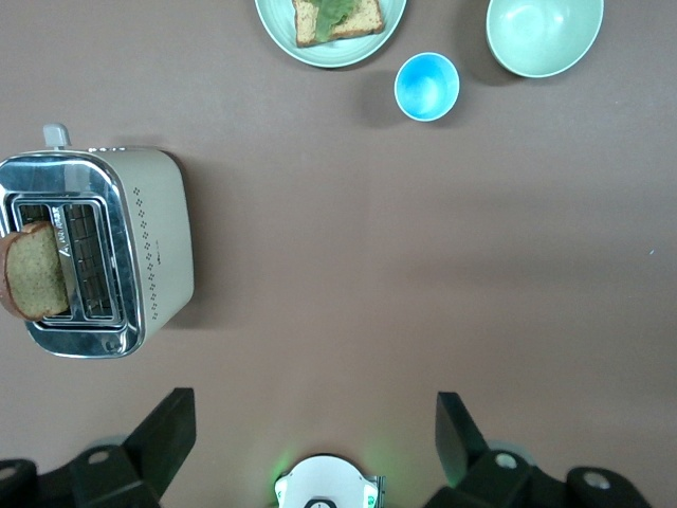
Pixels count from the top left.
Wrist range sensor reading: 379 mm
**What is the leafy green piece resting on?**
The leafy green piece is on a slice of bread.

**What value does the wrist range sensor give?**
379 mm

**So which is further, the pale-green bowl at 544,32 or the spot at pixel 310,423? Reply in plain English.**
Between the pale-green bowl at 544,32 and the spot at pixel 310,423, the greater distance from the camera belongs to the spot at pixel 310,423.

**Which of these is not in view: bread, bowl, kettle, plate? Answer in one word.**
Kettle

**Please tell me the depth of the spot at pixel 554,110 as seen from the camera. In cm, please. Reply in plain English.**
The distance from the camera to the spot at pixel 554,110 is 56.3 centimeters.

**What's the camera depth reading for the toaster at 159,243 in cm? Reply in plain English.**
Along the camera's viewing axis, the toaster at 159,243 is 52.5 centimeters out.

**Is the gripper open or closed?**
Wide open

